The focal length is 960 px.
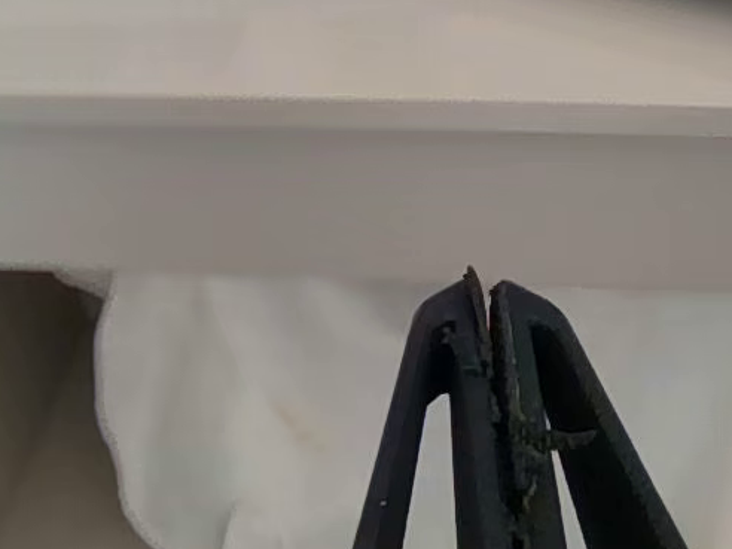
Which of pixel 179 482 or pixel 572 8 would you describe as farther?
pixel 179 482

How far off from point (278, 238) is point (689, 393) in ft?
1.01

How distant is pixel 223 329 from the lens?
2.071 feet

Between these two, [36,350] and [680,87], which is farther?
[36,350]

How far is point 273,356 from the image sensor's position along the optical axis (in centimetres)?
64.1

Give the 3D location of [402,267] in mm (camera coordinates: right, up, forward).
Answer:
(17, 3, 442)

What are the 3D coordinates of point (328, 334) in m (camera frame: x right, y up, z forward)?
(-0.024, -0.038, 0.623)

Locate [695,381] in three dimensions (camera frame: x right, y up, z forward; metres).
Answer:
(0.206, -0.067, 0.599)

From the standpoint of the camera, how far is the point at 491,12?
0.42m

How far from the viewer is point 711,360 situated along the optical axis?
0.59 metres

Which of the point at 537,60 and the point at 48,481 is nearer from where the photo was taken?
the point at 537,60

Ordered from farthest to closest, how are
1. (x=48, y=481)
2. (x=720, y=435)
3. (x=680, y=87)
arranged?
(x=48, y=481) > (x=720, y=435) > (x=680, y=87)

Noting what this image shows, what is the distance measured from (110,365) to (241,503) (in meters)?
0.15

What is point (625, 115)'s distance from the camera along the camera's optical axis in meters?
0.37

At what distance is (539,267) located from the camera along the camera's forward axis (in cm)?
43.4

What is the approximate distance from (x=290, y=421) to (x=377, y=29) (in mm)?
329

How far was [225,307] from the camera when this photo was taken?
62.0 cm

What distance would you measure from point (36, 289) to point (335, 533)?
14.06 inches

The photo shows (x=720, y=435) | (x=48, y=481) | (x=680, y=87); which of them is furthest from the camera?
(x=48, y=481)

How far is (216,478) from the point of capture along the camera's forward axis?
0.71 metres

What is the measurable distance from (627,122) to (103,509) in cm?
61.2

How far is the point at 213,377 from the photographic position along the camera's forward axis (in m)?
0.66

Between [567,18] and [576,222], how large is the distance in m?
0.09
